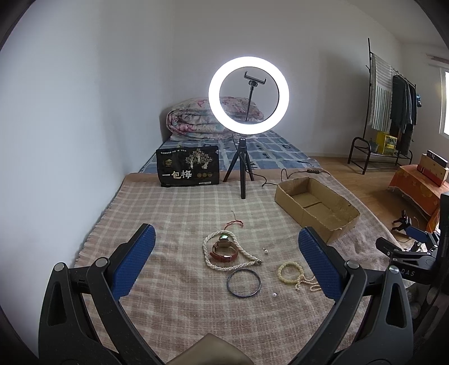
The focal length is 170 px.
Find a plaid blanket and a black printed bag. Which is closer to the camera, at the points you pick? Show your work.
Plaid blanket: pixel (178, 301), depth ~ 26.1 cm
Black printed bag: pixel (181, 166), depth ~ 62.8 cm
Depths: 26.1 < 62.8
Answer: plaid blanket
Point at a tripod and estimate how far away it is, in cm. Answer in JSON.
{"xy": [242, 155], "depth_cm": 59.6}
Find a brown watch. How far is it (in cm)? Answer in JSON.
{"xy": [223, 242], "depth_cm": 39.0}
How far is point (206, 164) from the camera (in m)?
0.640
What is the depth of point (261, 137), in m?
1.456
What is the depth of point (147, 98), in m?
0.901
